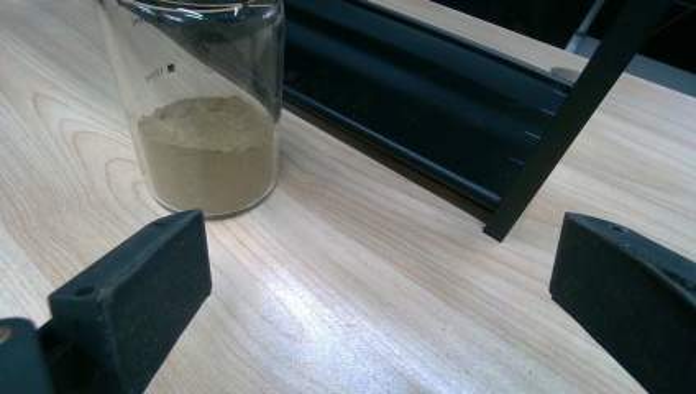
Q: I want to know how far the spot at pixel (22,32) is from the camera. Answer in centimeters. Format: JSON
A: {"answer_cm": 24.3}
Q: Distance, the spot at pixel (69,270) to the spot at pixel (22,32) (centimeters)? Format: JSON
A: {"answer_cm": 21.8}
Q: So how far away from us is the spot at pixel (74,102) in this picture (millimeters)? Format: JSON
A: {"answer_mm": 197}
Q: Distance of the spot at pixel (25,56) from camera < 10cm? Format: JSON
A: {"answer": false}
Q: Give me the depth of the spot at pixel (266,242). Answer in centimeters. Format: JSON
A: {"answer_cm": 15.1}
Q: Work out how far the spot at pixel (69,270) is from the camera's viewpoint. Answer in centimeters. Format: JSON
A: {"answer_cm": 12.8}
